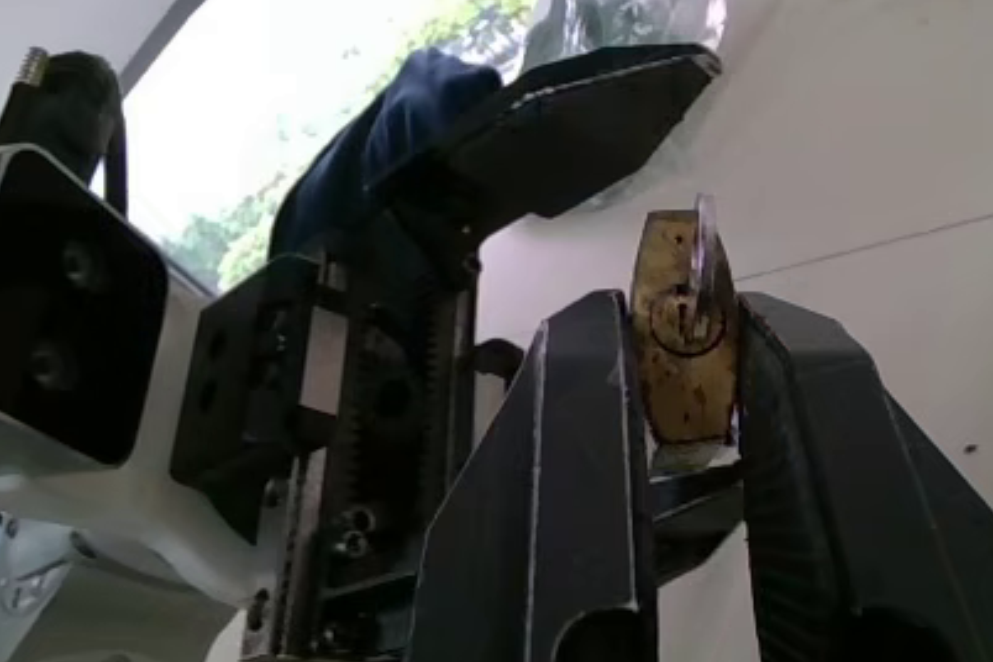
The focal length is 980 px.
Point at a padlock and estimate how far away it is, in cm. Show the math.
Pixel: (685, 332)
Edges: (670, 210), (704, 448)
Size in the image = sqrt((704 - 670)**2 + (448 - 210)**2) = 240 px
True size ~ 2.5 cm
Distance from the camera = focal length * true size / size in the image = 980 * 2.5 / 240 = 10.2 cm
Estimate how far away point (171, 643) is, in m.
0.217
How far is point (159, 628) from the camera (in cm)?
21.4
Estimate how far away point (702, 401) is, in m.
0.099
